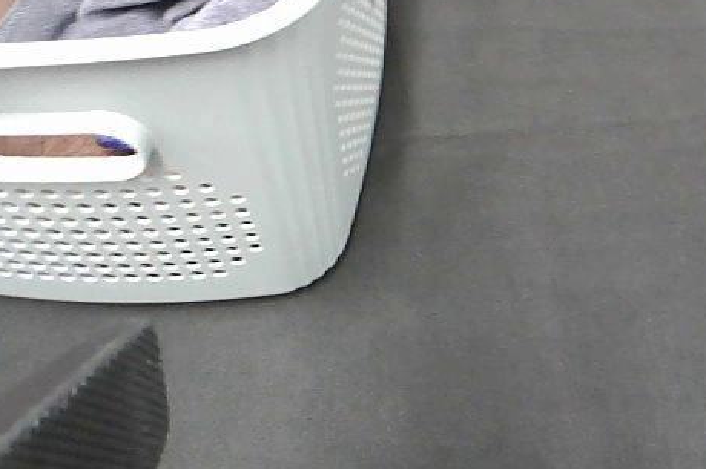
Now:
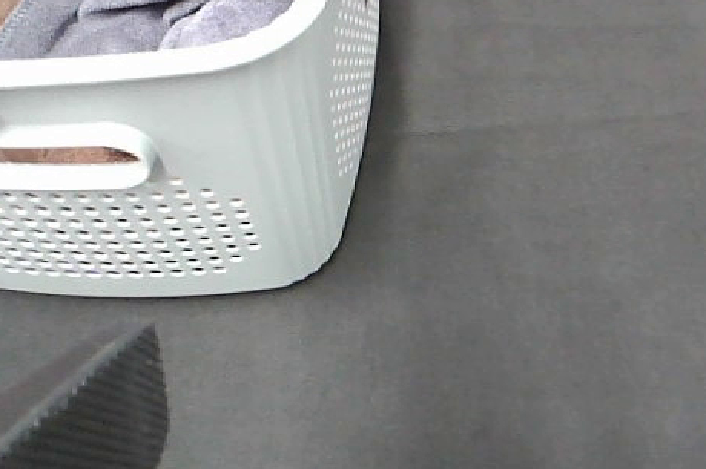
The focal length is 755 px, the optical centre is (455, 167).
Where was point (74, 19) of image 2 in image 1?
[73, 18]
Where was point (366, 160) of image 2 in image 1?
[372, 164]
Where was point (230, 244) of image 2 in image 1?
[231, 245]
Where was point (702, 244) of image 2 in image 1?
out of view
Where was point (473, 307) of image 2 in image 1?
[484, 315]
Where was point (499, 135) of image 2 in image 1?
[510, 139]
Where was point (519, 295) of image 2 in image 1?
[532, 302]
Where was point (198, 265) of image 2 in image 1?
[198, 269]
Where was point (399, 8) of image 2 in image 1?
[406, 12]
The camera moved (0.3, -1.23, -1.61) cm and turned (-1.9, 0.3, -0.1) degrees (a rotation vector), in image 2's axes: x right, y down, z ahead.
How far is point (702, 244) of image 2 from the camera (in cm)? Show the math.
Match in image 1: out of view, so can't triangulate
Depth by eye: about 44.4 cm
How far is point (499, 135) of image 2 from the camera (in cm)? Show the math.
Match in image 1: (510, 139)
Lens distortion: small
With the camera's turn undone = (510, 139) rotated by (1.9, -0.3, 0.1) degrees = (506, 114)
Parallax in y = 114 - 135 = -21 px
Pixels from centre = 114 - 167 = -53 px
Depth = (focal length * move down - pixels from centre * move ahead) / parallax = (755 * (-1.23) - (-53) * (-1.61)) / (-21) = (-928.65 - 85.33) / (-21) = -1013.98 / (-21) = 48.3 cm
